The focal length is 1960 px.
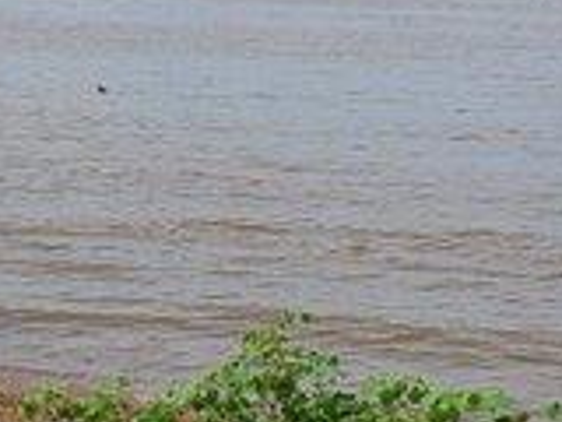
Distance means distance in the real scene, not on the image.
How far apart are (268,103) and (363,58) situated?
25.6 meters

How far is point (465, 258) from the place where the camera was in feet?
87.3

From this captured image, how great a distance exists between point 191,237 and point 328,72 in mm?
39889

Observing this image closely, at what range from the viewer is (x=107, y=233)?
28277mm

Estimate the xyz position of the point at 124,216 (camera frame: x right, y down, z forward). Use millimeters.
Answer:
(-2388, 80, 29963)

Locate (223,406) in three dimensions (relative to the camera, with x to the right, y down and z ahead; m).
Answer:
(-0.38, 1.26, 12.70)

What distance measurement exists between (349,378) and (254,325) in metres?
2.60

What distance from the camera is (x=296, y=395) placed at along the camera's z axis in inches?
508

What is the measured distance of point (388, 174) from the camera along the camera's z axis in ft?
119

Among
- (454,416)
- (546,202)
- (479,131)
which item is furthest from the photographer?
(479,131)

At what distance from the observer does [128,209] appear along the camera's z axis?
30759 mm

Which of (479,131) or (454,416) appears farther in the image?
(479,131)

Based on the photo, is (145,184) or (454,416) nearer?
(454,416)

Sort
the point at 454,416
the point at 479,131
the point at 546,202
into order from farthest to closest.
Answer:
the point at 479,131 > the point at 546,202 > the point at 454,416

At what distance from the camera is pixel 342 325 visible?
2211cm

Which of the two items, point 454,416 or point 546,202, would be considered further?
point 546,202

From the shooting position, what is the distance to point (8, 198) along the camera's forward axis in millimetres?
32000

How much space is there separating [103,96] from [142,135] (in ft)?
38.4

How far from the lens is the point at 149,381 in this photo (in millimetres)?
19452

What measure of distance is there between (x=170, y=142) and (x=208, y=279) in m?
17.2

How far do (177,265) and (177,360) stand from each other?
17.8ft

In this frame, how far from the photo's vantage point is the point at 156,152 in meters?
39.4

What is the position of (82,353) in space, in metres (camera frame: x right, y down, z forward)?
(-2.10, 1.50, 20.75)
